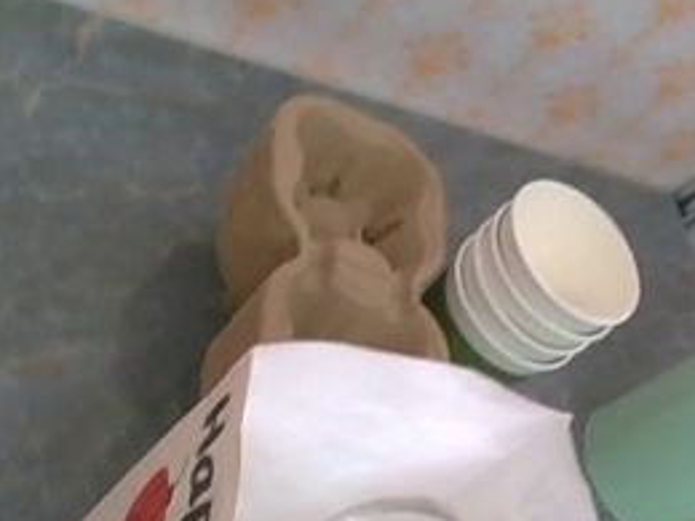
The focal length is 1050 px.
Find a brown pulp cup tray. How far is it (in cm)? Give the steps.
Location: (330, 175)
Opposite edges: (225, 204), (441, 191)
Apparent size = √((441 − 225)² + (204 − 191)²) = 216 px
Real size ≈ 12.0 cm
Distance from the camera = focal length × real size / apparent size = 1050 × 12.0 / 216 = 58.3 cm
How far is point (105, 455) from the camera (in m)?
0.52
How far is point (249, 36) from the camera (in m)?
0.72
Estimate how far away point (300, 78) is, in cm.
73.2
